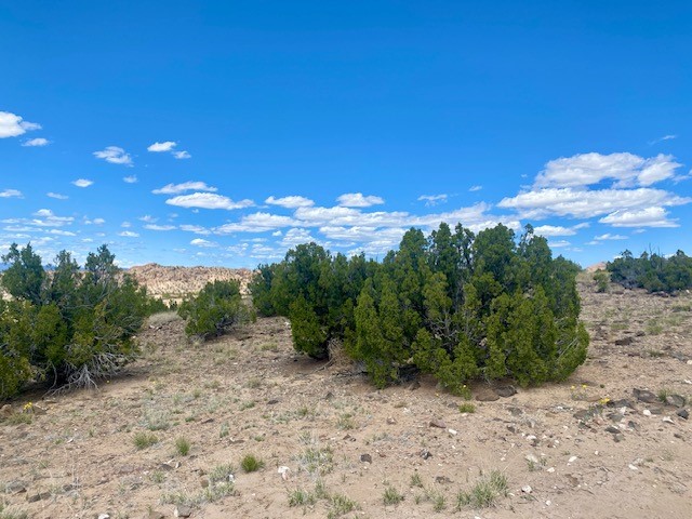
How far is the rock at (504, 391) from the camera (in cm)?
896.9
